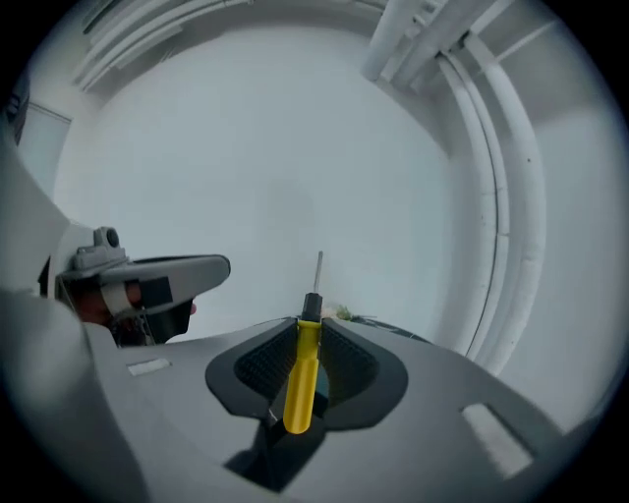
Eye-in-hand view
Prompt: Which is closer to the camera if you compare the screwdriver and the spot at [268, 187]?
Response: the screwdriver

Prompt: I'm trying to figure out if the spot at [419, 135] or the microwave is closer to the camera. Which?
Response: not found

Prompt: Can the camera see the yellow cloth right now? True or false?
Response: false

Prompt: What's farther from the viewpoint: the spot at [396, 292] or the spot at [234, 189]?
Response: the spot at [396, 292]

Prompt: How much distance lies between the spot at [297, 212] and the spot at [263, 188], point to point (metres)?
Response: 0.164 m

